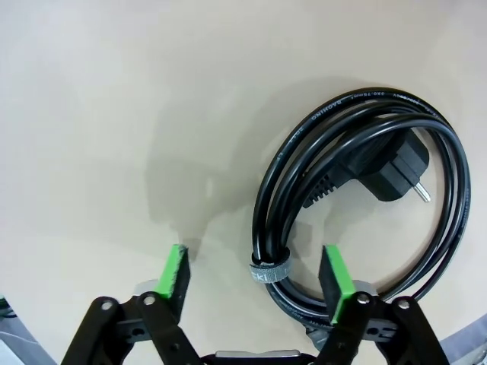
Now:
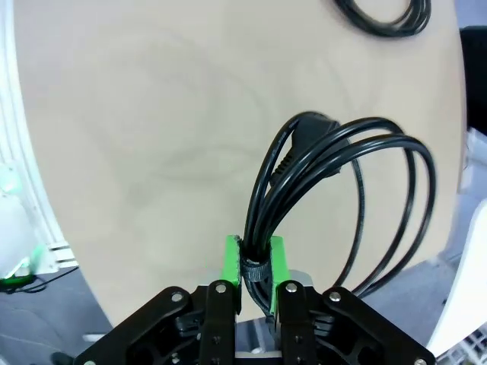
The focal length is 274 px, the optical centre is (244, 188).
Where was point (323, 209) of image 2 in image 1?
[393, 246]
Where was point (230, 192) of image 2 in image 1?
[208, 221]
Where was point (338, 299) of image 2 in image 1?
on the gripper
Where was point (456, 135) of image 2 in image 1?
out of view
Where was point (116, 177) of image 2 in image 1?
[18, 192]
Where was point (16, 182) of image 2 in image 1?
out of view
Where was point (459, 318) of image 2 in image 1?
out of view
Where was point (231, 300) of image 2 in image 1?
on the gripper
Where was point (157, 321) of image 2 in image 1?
on the gripper
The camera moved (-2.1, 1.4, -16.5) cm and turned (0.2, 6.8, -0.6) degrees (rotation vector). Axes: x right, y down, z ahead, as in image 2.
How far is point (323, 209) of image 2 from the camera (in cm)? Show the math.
Same point in image 1: (393, 246)
Lens distortion: too large to triangulate
Estimated depth ≈ 33.4 cm
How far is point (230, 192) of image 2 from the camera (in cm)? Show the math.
Same point in image 1: (208, 221)
Lens distortion: small
With the camera's turn undone = (208, 221) rotated by (-0.2, -6.8, 0.6) degrees = (174, 222)
Parallax in x = 174 − 230 = -56 px
Pixels from centre = 174 − 244 = -70 px
Depth = (focal length × move right − pixels from centre × move ahead) ÷ parallax = (274 × (-2.1) − (-70) × (-16.5)) ÷ (-56) = (-575.4 − 1155) ÷ (-56) = -1730.4 ÷ (-56) = 30.9 cm
